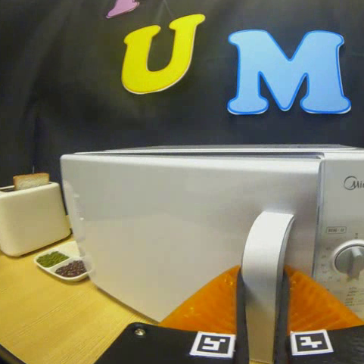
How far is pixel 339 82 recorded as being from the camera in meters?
0.503

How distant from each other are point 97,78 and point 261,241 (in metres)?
0.905

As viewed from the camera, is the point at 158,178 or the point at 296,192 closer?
the point at 296,192

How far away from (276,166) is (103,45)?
974mm

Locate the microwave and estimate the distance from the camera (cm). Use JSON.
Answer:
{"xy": [194, 221], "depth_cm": 16.4}

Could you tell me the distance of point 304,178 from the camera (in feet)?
0.395

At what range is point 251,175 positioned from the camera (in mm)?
135

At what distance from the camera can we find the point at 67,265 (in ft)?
1.420

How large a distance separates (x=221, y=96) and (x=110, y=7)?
31.00 inches

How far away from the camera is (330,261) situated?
18.3cm

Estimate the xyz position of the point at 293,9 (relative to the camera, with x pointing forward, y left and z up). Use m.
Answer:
(0.525, -0.283, 0.611)

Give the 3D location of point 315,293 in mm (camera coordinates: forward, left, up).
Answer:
(92, -56, -61)

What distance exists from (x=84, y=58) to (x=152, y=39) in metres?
0.324

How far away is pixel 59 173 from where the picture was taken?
2.965ft

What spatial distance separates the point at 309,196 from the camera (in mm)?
120

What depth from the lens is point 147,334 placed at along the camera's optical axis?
0.074 metres

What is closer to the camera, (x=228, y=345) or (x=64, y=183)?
(x=228, y=345)

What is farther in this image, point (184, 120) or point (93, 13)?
point (93, 13)
